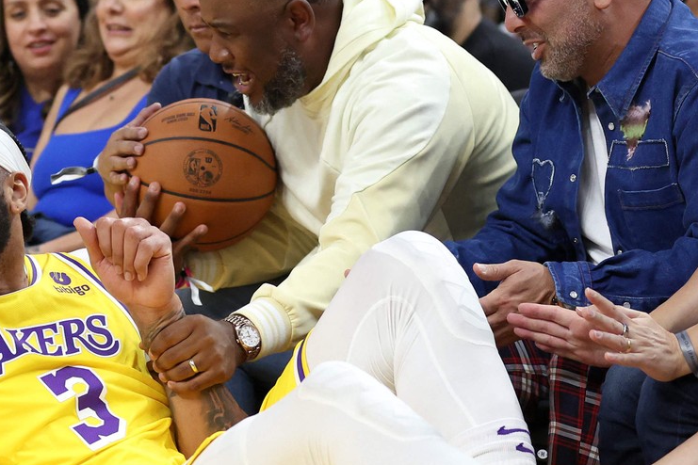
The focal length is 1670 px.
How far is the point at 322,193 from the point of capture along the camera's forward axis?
13.4 feet

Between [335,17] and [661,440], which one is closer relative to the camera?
[661,440]

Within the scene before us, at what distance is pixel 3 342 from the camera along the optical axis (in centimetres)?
325

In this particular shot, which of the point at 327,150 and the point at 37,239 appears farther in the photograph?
the point at 37,239

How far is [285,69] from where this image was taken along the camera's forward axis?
3997 millimetres

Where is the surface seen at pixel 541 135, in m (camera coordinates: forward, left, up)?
(3.77, -0.42, 0.21)

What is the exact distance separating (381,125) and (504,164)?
460 millimetres

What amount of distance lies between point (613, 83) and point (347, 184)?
2.12ft

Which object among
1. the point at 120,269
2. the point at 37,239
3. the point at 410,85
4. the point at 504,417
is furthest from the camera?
the point at 37,239

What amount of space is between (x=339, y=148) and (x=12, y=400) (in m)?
1.17

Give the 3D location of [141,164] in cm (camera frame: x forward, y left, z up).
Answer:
(400, 50, 16)

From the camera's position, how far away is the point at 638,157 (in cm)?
354

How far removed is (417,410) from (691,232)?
0.84m

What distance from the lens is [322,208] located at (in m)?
4.10

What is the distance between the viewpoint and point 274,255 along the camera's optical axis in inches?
169

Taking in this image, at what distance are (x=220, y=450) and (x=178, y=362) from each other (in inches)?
21.9

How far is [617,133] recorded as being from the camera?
359 cm

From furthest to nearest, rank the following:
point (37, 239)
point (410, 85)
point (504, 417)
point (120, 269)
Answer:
point (37, 239)
point (410, 85)
point (120, 269)
point (504, 417)

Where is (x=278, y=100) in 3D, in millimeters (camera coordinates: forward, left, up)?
(4038, 170, 317)

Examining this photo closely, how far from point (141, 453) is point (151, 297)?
32 centimetres

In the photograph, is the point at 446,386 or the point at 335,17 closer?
the point at 446,386

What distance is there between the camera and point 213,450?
112 inches

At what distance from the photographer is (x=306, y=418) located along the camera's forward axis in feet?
8.80
